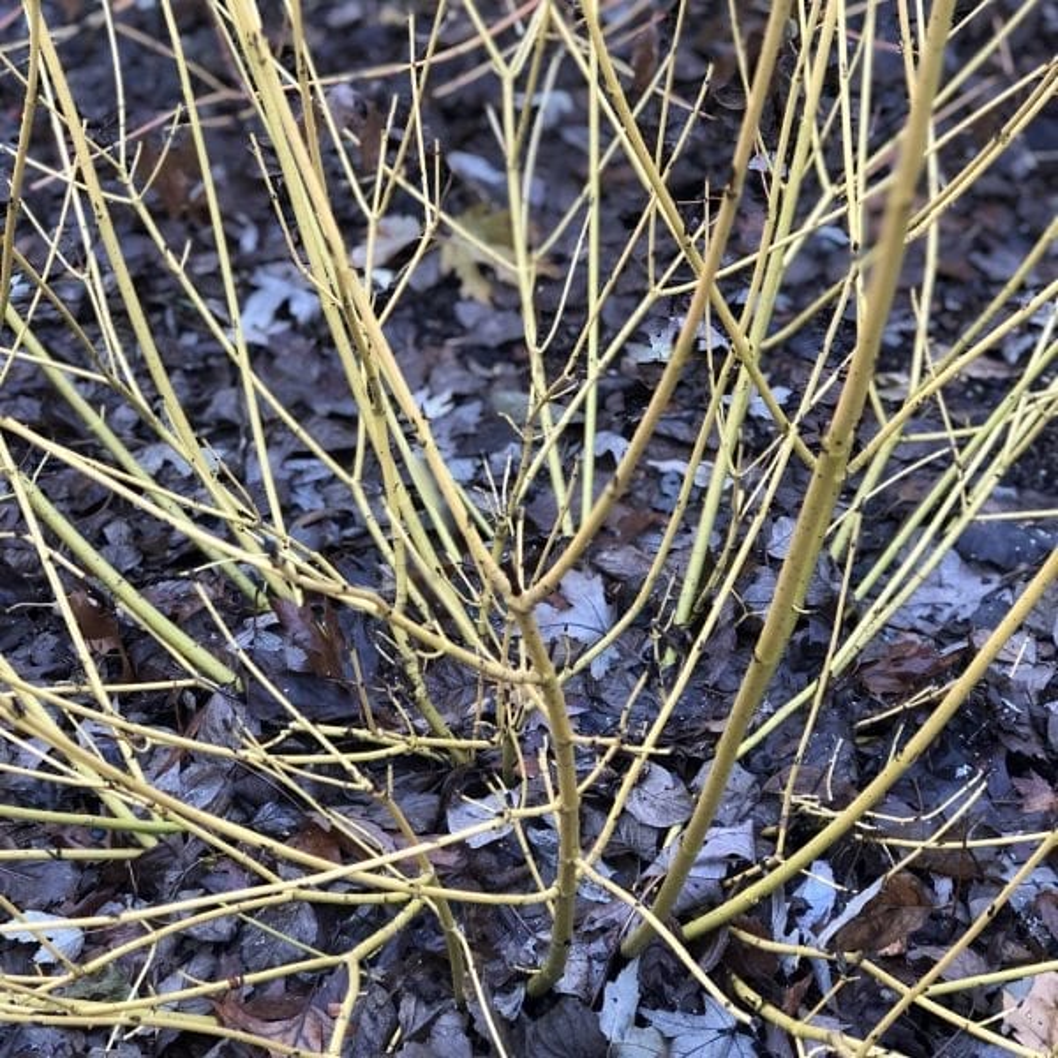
Input: is the surface at (767, 556) behind the dead leaf fragment @ (277, 1021) depth-wise
Output: yep
Input: How far away does the curled dry leaf @ (886, 917) sit from the point where this was shot in m? Round it. Tell me briefly.
Output: Depth: 1.2 m.
Input: From where the camera is, is the surface at (646, 866) the more distant one compared to the surface at (623, 535)?
Output: nope
Input: Say the depth of the surface at (1053, 813). (in m) Round it. Tell me briefly.
Output: About 1.3 m from the camera.
Input: Quick check: how far is the surface at (767, 556) from the dead leaf fragment @ (277, 1021) in m? Round it. Tell me briefly.
Output: 0.5 m
Input: How far off is the curled dry leaf @ (886, 917) from the surface at (623, 535) in m? Round it. Tell me briefly.
Output: Roughly 0.4 m.
Input: how far away is the surface at (1053, 813) from the surface at (646, 866)
(in m) Round it. Tell me briefly.
Output: Around 0.3 m.
